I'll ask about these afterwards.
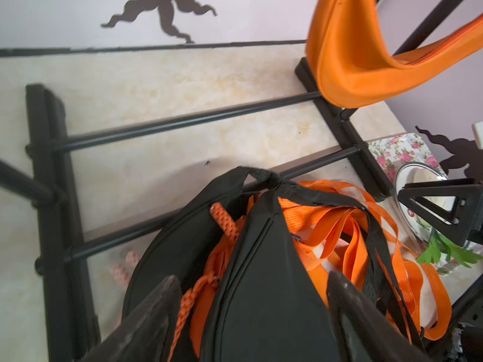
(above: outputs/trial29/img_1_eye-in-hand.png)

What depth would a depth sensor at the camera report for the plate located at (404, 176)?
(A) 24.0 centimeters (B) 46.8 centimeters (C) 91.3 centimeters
B
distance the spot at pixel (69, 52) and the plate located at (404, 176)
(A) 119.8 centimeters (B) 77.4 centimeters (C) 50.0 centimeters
B
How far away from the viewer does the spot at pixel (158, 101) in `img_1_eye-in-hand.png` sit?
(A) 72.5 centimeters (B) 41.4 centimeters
B
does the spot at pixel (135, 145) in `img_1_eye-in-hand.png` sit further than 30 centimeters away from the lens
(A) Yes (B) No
A
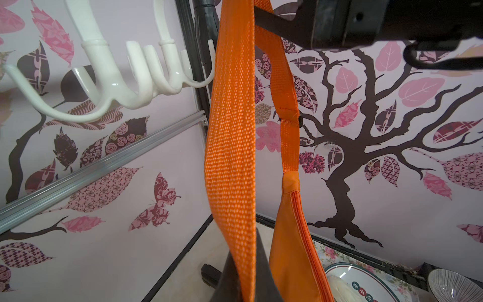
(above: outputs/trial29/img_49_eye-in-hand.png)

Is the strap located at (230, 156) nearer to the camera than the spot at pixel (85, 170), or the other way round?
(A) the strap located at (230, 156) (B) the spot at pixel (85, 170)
A
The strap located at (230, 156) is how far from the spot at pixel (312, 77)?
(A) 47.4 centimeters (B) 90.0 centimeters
A
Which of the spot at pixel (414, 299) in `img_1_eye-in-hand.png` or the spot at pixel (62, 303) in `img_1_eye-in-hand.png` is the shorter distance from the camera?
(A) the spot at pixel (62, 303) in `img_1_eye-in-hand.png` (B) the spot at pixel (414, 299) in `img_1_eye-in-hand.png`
A
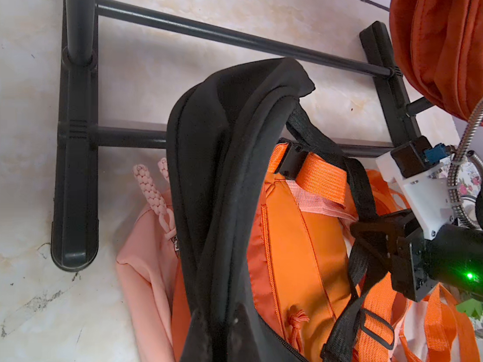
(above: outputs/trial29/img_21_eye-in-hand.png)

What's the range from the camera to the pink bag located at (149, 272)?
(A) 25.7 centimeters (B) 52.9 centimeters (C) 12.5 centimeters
A
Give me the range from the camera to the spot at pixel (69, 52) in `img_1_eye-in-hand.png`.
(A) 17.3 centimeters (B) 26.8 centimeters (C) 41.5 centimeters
C
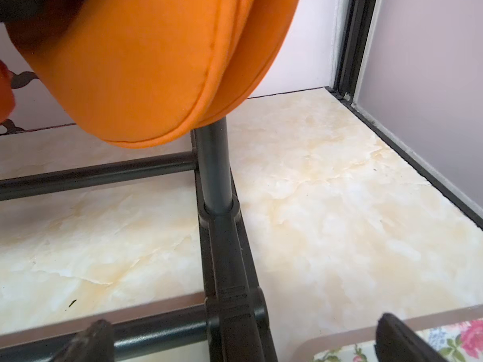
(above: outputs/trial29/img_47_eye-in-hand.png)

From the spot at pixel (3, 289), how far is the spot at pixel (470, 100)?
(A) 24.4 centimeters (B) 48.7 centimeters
B
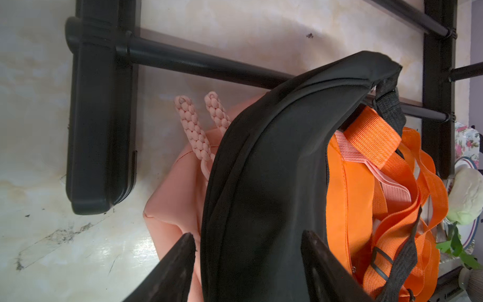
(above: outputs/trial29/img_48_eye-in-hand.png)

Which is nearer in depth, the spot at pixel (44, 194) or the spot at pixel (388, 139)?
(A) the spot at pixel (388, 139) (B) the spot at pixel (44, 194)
B
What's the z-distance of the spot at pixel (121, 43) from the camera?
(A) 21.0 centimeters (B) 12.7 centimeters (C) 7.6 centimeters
B
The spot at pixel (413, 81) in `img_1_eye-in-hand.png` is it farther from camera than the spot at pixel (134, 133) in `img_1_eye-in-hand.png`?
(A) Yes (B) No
B
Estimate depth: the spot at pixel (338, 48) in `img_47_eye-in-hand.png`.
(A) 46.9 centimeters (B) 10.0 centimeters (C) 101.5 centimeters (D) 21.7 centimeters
A
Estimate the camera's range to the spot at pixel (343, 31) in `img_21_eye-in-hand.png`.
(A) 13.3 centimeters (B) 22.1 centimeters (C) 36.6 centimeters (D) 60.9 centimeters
D
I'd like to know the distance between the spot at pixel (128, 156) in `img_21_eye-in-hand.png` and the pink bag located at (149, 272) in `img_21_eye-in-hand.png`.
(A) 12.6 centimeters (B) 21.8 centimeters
A
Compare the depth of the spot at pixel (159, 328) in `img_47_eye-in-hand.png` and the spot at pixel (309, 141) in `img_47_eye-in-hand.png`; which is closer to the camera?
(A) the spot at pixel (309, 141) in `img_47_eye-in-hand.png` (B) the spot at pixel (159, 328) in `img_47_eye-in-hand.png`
B
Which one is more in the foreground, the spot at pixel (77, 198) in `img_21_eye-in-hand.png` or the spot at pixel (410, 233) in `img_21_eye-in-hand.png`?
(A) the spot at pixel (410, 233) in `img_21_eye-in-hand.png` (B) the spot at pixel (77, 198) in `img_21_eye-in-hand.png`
B
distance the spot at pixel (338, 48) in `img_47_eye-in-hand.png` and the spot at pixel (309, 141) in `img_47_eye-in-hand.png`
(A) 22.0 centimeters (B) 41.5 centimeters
A
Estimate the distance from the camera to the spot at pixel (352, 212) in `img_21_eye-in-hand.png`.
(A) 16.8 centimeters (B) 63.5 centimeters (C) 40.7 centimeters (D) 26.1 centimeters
C
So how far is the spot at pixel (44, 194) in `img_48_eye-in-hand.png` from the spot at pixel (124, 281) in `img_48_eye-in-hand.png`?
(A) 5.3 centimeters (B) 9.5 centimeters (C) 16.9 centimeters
B
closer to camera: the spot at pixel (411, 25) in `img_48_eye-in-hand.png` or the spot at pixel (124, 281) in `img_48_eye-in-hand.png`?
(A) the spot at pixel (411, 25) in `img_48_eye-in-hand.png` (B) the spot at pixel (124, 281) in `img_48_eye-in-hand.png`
B
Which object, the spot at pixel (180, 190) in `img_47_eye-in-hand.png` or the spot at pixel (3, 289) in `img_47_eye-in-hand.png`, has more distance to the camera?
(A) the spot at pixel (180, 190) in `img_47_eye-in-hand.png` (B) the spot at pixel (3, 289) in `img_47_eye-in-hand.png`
A
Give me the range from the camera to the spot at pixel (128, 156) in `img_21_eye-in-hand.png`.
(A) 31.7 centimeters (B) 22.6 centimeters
A
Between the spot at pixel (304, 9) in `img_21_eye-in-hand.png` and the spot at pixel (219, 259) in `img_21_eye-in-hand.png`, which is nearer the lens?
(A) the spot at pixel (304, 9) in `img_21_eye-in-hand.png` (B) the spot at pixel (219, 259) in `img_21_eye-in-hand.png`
B
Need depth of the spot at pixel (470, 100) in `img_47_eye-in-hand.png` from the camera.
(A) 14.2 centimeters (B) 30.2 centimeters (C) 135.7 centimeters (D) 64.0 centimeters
B
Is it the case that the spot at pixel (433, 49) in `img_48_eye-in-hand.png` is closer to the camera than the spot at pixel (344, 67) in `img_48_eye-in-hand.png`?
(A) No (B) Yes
A
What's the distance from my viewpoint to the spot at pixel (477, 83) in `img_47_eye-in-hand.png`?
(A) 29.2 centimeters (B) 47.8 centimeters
A
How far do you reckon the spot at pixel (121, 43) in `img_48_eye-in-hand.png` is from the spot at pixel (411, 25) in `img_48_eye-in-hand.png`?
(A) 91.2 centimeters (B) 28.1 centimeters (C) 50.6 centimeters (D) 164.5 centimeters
C
